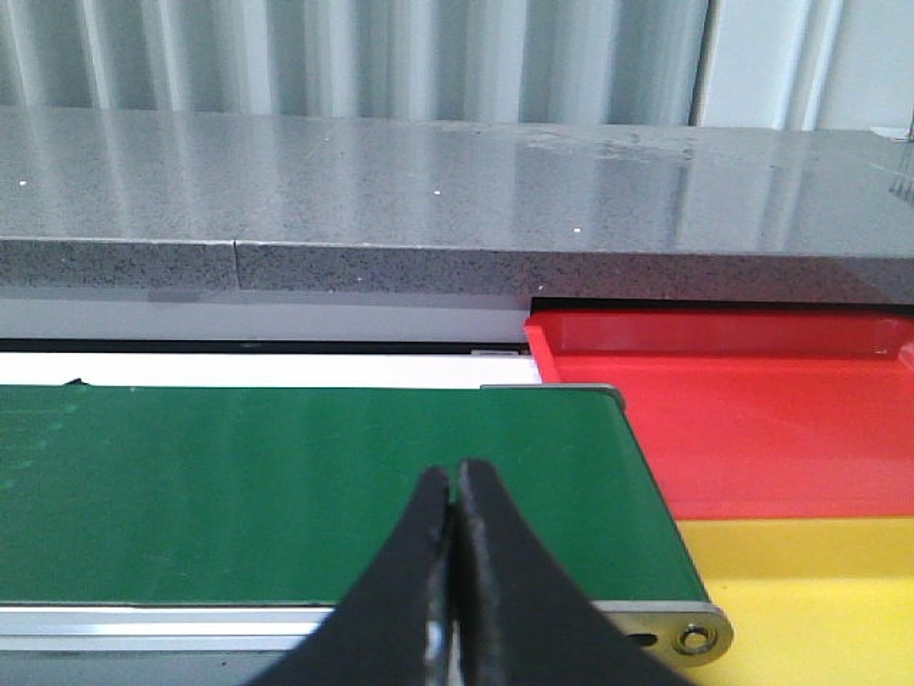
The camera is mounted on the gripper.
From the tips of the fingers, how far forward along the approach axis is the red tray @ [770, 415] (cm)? 33.9cm
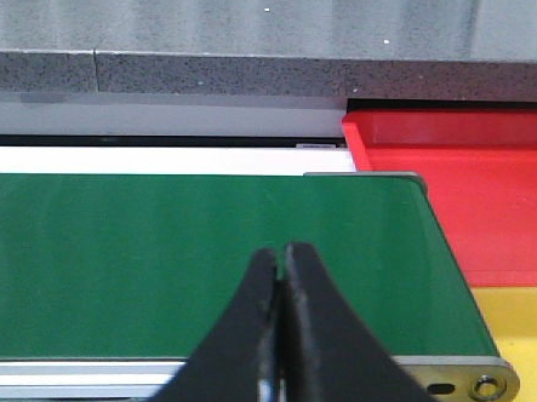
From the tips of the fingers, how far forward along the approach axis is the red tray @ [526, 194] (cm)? 34.5cm
